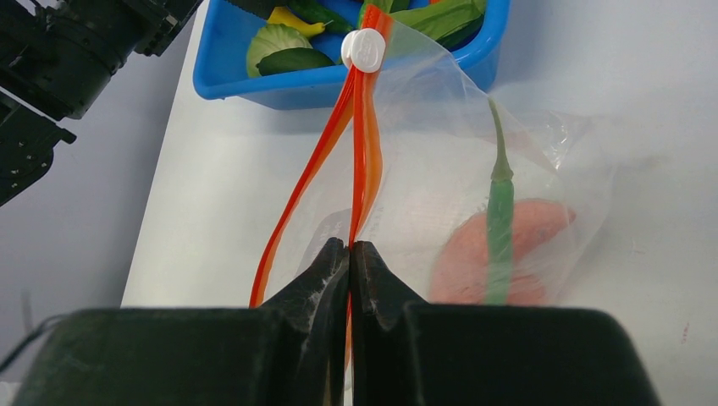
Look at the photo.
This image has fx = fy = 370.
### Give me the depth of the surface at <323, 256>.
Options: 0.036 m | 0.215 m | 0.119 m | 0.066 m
0.119 m

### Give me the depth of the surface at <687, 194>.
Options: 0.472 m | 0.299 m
0.299 m

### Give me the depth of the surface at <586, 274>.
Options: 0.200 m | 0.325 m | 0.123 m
0.325 m

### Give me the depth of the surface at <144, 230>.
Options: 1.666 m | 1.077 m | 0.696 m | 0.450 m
0.696 m

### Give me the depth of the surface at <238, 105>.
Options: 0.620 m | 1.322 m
0.620 m

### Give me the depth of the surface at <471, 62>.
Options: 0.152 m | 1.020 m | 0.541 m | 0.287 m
0.287 m

